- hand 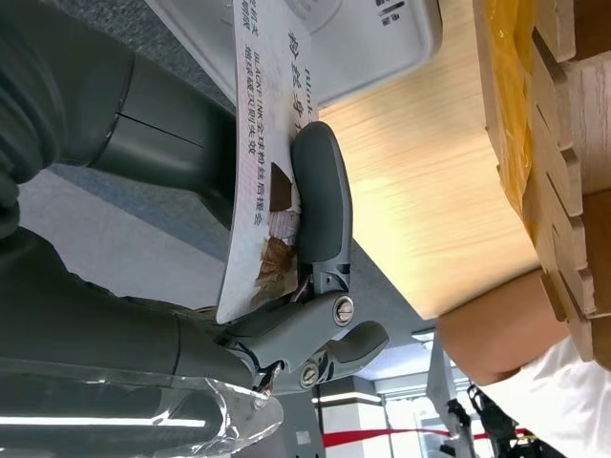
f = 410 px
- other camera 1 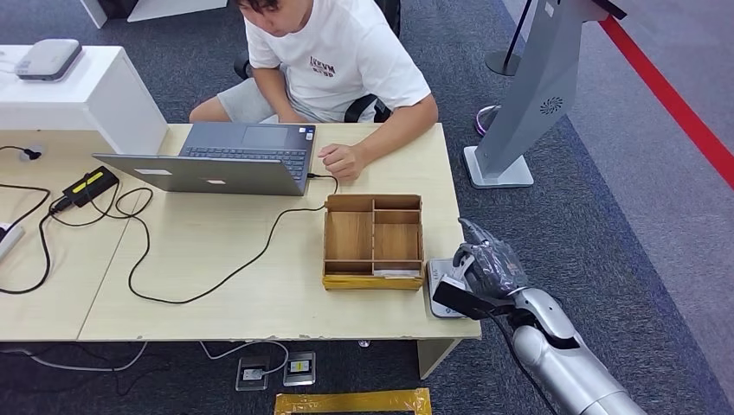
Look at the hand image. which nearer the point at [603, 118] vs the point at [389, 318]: point at [603, 118]
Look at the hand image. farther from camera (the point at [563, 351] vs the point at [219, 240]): point at [219, 240]
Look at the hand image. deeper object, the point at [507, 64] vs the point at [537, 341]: point at [537, 341]
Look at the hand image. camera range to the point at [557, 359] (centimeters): 46.0
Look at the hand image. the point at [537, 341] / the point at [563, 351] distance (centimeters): 2.8
